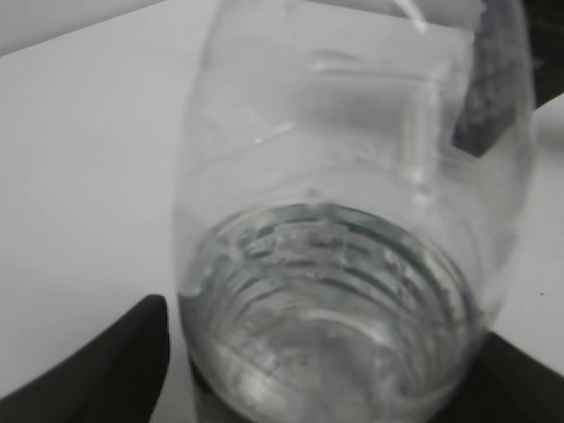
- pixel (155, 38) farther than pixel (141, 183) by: 18.1 cm
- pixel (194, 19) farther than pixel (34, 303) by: 29.1 cm
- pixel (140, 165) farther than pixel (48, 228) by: 4.5 cm
